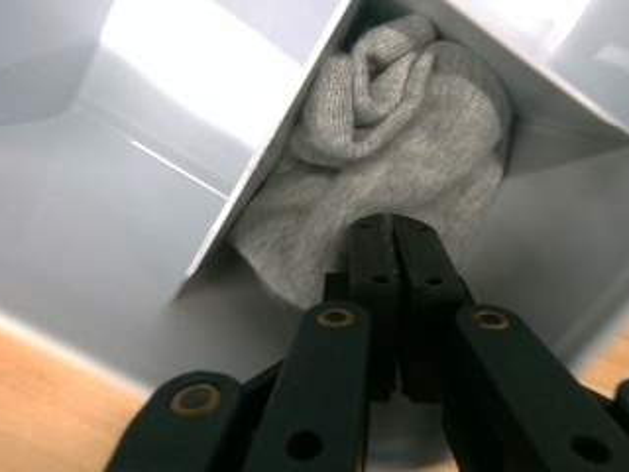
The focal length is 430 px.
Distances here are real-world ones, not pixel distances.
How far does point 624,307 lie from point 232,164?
0.365ft

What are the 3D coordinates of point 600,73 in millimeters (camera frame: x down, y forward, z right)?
(-39, 96, 68)

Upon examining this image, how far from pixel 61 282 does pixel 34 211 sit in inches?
0.85

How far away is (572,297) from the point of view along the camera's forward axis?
7.1 cm

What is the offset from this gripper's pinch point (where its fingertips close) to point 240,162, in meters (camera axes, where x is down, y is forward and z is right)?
(-0.030, 0.026, -0.042)

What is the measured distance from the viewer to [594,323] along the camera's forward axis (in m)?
0.07

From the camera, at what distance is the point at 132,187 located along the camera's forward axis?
12.1 cm

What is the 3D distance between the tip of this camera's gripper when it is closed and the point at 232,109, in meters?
0.07

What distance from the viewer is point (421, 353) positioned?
73 millimetres

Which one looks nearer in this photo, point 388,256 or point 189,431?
point 189,431

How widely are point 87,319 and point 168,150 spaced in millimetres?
73

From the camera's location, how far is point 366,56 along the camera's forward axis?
0.09m

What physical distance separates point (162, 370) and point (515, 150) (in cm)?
9.8

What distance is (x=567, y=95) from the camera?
7.4 centimetres

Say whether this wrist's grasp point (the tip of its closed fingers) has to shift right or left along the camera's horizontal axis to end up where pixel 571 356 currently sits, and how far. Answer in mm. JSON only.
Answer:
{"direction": "right", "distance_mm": 20}

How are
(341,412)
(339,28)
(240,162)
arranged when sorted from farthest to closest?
(240,162) → (339,28) → (341,412)

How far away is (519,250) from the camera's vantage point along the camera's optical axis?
0.272 ft

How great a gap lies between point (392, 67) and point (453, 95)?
0.56 inches

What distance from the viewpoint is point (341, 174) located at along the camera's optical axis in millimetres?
90

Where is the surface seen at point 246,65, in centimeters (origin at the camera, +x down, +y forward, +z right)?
(-5.0, 12.8, -2.0)

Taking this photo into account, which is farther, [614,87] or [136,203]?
[136,203]

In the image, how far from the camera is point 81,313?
0.08 m

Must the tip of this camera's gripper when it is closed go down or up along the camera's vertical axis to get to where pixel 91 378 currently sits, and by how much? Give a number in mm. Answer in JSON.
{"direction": "down", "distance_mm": 48}

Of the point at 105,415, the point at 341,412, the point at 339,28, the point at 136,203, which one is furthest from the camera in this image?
the point at 105,415

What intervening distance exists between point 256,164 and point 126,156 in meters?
0.07

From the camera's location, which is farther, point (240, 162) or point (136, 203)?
point (240, 162)

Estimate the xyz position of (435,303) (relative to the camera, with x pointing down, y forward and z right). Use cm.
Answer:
(1.1, 7.0, 2.0)
